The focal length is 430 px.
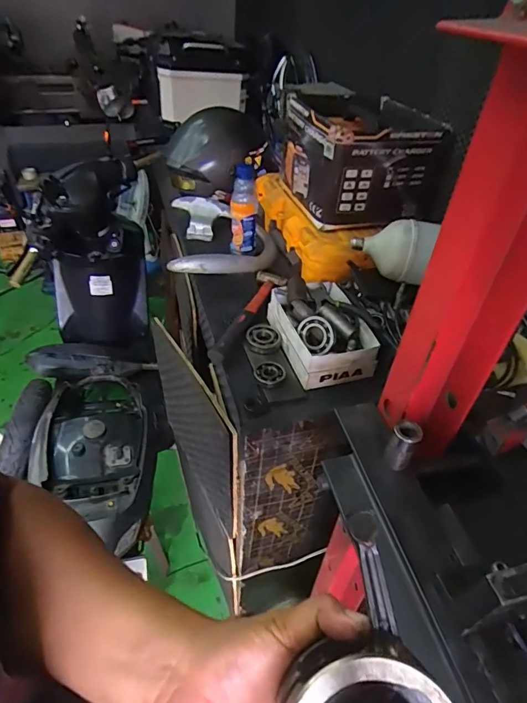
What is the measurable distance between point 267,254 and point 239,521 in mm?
612

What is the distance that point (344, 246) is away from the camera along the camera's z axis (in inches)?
34.92

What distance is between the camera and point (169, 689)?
260 mm

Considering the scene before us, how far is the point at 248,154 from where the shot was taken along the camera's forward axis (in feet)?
3.796

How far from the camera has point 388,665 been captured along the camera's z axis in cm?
22.8

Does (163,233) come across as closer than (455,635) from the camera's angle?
No

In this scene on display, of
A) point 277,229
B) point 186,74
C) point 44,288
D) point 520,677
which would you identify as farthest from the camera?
point 44,288

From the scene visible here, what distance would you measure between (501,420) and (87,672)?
44.6 centimetres

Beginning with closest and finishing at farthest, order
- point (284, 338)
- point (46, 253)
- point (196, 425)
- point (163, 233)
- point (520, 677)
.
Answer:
point (520, 677) < point (284, 338) < point (196, 425) < point (46, 253) < point (163, 233)

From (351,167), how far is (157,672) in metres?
0.867

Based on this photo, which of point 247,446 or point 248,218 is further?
point 248,218

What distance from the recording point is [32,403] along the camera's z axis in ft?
4.448

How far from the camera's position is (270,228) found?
1161mm

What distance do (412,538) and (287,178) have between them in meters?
0.908

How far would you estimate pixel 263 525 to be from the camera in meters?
0.929

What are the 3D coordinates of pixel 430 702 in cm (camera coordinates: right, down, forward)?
(8.8, 18.4, 22.4)

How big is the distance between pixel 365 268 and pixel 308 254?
0.127 meters

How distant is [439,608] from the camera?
0.367 m

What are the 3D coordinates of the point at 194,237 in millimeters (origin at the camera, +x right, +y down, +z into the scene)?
(-191, -315, 1180)

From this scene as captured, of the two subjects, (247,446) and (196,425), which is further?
(196,425)

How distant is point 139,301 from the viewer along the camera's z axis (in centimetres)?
184.1

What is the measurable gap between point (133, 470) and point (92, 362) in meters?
0.780

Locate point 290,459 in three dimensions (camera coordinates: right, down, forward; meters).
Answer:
(0.050, 0.199, 0.784)
